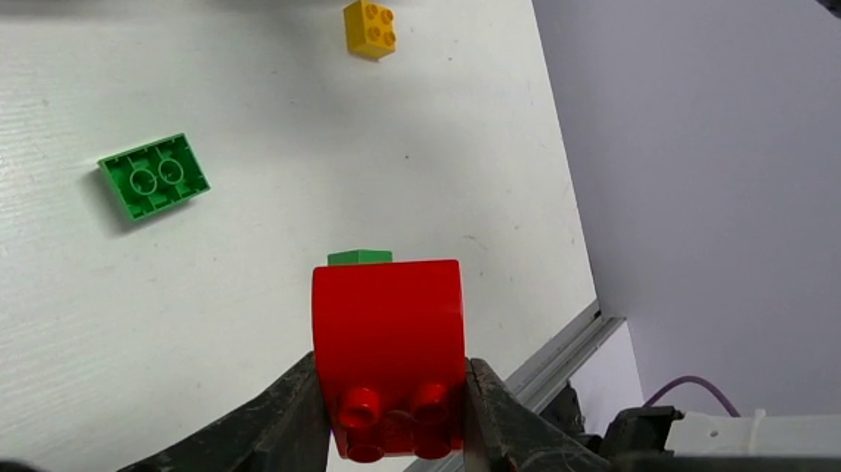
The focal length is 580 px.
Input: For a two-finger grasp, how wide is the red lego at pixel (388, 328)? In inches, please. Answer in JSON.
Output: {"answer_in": 1.3}
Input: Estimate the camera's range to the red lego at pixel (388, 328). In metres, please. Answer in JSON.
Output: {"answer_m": 0.127}
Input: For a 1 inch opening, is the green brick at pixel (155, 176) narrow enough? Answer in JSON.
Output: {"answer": false}
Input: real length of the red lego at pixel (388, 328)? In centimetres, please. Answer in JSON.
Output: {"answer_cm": 4.7}
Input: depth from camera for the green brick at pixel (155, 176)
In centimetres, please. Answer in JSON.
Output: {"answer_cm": 29.2}
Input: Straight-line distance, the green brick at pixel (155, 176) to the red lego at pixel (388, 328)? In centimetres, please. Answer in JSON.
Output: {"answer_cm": 21.9}
